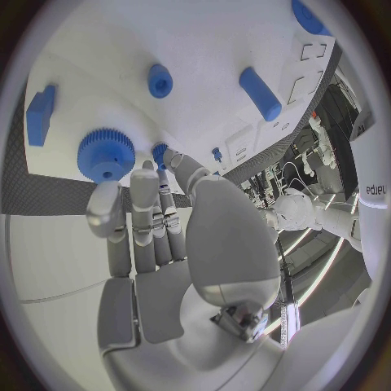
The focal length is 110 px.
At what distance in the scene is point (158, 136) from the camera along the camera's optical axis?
0.115 meters

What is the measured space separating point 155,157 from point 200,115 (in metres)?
0.065

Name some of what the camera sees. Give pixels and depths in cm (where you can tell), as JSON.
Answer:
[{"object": "small blue gear", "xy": [161, 151], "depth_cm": 12.2}, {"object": "blue ring", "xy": [161, 80]}, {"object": "large blue gear", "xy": [106, 152], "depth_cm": 8.0}, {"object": "blue block", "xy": [39, 115]}]

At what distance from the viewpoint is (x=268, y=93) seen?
0.189 ft

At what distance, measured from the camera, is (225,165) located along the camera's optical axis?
277 mm

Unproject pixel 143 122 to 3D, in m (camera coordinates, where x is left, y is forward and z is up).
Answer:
(0.046, 0.091, 0.056)

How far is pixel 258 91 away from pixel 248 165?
1.176 feet

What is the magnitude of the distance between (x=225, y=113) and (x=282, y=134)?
0.244 m

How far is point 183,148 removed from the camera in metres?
0.152

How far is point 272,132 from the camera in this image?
0.195 meters

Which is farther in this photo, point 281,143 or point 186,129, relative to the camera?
point 281,143

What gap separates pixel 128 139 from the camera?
0.095m

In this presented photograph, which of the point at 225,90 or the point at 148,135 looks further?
the point at 148,135

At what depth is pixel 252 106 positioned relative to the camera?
122 mm

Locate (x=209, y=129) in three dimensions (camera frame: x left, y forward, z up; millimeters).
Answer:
(-22, 128, 66)

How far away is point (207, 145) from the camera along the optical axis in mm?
171

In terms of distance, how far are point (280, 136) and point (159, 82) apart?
32.3 centimetres
